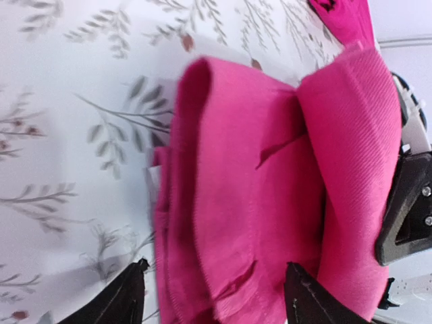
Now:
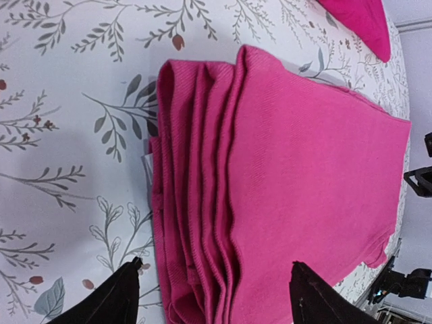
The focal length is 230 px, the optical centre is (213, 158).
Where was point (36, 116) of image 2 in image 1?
[16, 119]
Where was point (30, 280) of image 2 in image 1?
[13, 315]
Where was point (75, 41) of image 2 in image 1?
[71, 28]
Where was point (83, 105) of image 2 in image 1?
[76, 108]
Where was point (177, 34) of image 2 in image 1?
[186, 33]
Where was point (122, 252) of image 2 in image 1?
hidden
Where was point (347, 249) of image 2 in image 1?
hidden
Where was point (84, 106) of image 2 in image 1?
[77, 110]
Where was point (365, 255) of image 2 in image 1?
hidden
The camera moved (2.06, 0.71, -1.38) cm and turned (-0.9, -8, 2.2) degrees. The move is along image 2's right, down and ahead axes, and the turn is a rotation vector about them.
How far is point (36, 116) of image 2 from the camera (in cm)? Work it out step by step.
In image 1: (16, 119)
Lens distortion: too large to triangulate
Estimated depth ≈ 8.8 cm
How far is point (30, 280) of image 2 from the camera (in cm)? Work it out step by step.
In image 1: (13, 315)
Lens distortion: too large to triangulate
Estimated depth ≈ 8.6 cm
